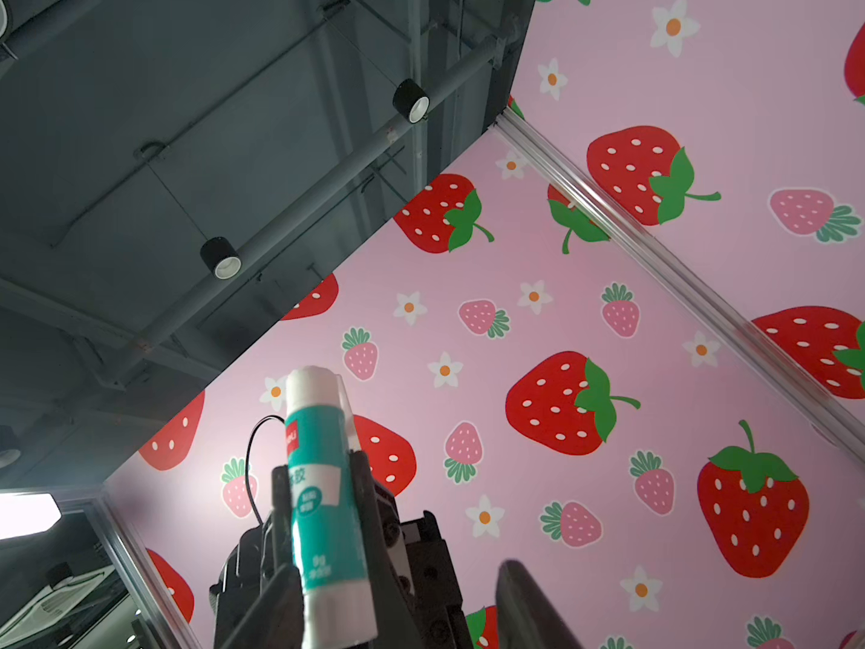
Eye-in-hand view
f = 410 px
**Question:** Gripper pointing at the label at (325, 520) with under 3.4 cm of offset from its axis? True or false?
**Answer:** True.

